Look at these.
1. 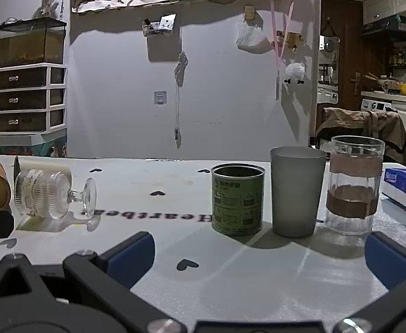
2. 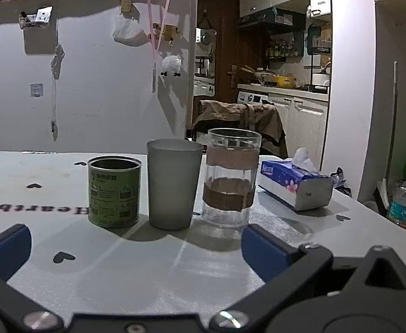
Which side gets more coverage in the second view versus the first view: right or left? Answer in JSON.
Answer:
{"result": "right"}
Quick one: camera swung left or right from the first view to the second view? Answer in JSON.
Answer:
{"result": "right"}
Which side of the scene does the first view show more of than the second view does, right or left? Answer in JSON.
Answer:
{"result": "left"}
